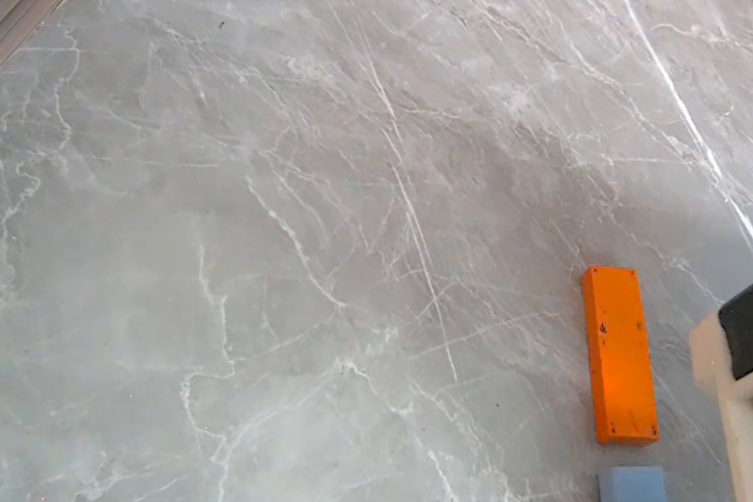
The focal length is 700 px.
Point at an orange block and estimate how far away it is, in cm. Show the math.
Pixel: (614, 313)
Endpoints: (612, 268), (628, 443)
Size in the image = √((628 − 612)² + (443 − 268)²) = 176 px
Real size ≈ 8.7 cm
Distance = focal length × real size ÷ size in the image = 700 × 8.7 ÷ 176 = 34.6 cm
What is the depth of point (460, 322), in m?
0.362
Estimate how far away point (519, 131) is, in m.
0.424
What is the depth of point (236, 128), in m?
0.374
